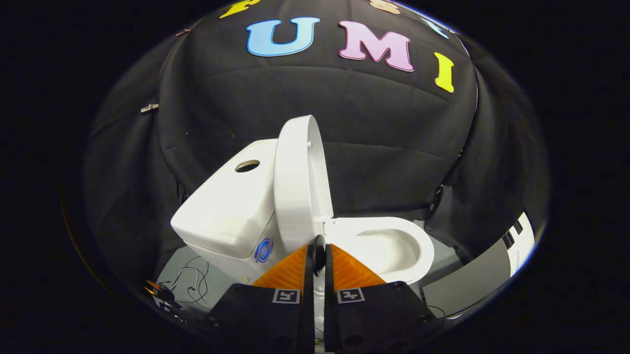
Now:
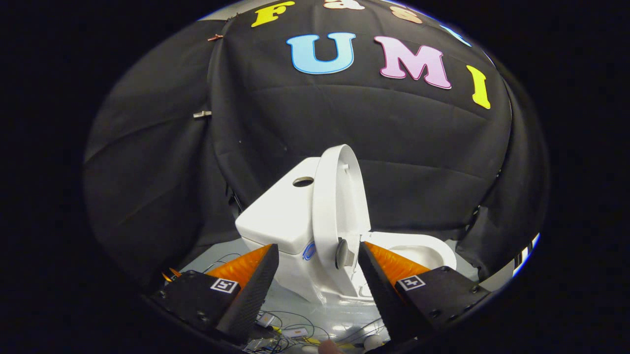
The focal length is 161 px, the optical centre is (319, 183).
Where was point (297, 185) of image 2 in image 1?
[240, 171]
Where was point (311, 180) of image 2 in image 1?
[257, 163]
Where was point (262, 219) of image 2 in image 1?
[201, 216]
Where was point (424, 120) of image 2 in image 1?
[382, 100]
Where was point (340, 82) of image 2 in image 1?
[295, 64]
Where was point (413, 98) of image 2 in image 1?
[372, 79]
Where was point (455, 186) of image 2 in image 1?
[416, 166]
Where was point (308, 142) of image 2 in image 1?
[259, 127]
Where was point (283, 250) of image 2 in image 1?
[230, 254]
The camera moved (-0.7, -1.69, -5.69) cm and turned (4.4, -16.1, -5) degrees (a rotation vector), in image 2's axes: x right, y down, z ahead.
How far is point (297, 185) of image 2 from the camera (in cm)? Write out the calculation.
In image 1: (240, 171)
Lens distortion: too large to triangulate
Depth ≈ 33.9 cm
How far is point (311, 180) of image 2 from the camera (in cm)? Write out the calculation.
In image 1: (257, 163)
Lens distortion: small
Without the rotation = (257, 163) rotated by (-4.4, 16.1, 5) degrees = (307, 173)
Disparity in y = 173 - 180 = -7 px, too small to triangulate
Depth ≈ 36.2 cm
